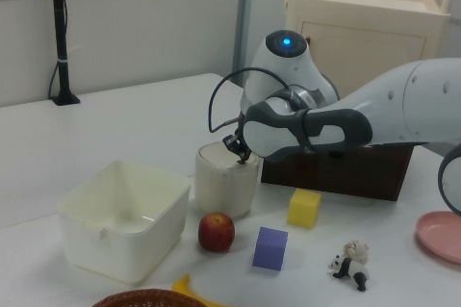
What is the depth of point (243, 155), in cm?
126.4
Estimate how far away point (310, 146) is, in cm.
89.0
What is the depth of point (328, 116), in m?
0.837
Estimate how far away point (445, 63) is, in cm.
74.3
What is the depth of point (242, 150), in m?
1.239
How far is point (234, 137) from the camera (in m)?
1.183
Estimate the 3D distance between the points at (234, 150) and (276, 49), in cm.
29.2
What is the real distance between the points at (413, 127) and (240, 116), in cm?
44.0
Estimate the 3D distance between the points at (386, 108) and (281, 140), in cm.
18.8
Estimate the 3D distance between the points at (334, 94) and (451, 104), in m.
0.295
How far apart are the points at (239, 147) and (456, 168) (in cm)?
62.1
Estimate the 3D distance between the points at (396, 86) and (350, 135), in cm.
9.0
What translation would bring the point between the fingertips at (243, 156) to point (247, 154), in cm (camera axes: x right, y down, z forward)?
1.0, -0.2, -1.8
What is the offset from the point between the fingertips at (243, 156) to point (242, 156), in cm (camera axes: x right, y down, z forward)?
-0.3, 0.2, -2.2
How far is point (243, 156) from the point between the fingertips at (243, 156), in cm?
2.3
